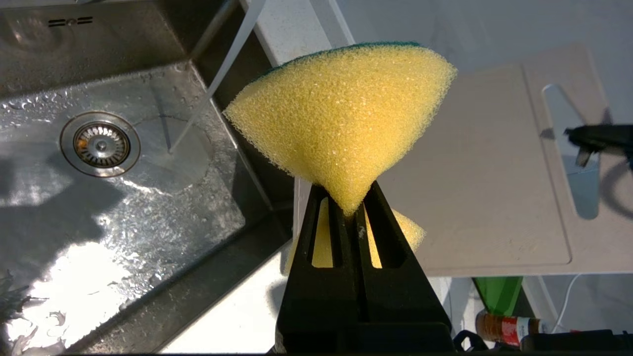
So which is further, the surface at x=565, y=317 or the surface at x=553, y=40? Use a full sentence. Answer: Between the surface at x=553, y=40 and the surface at x=565, y=317, the one that lies farther from the camera is the surface at x=565, y=317.
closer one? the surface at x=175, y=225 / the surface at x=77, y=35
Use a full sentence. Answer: Comparing how far the surface at x=175, y=225 and the surface at x=77, y=35 are from the camera, the nearer is the surface at x=77, y=35.
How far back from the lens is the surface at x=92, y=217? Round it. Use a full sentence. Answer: The distance from the camera to the surface at x=92, y=217 is 0.52 m.
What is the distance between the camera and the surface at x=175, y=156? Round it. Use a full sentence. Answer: The surface at x=175, y=156 is at a depth of 0.63 m.
